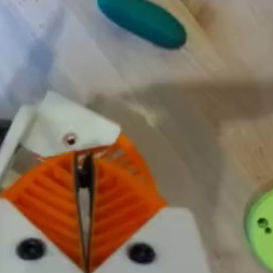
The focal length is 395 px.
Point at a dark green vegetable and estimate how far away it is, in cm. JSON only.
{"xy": [141, 17], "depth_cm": 36.6}
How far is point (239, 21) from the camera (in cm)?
37.9
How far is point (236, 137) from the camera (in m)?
0.39
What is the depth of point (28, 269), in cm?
12.6
